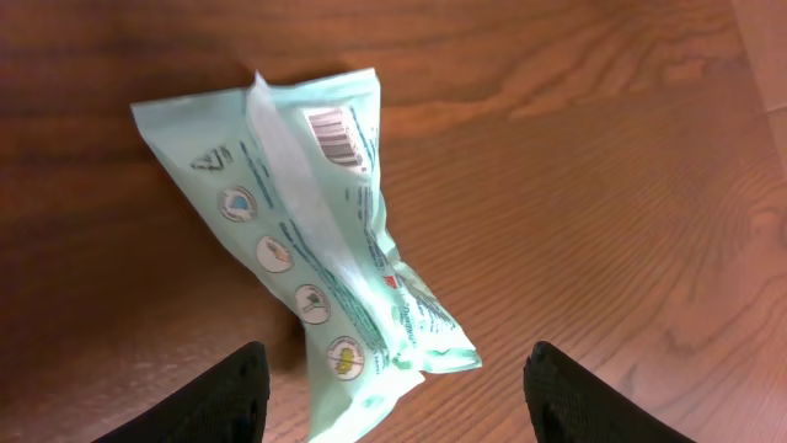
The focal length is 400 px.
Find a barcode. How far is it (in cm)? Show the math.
Location: (326, 121)
Opposite edges: (323, 111), (345, 165)
Size in the image = √((345 − 323)² + (165 − 111)²) = 58 px
Actual size ≈ 2.1 cm
Depth = focal length × actual size ÷ size in the image = 400 × 2.1 ÷ 58 = 14.5 cm
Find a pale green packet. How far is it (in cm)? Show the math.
Location: (263, 148)
Opposite edges: (249, 88), (412, 385)
Size in the image = √((412 − 249)² + (385 − 88)²) = 339 px
Actual size ≈ 11.4 cm
Depth = focal length × actual size ÷ size in the image = 400 × 11.4 ÷ 339 = 13.5 cm
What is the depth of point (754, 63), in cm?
51.7
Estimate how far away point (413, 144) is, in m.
0.194
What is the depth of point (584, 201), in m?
0.263
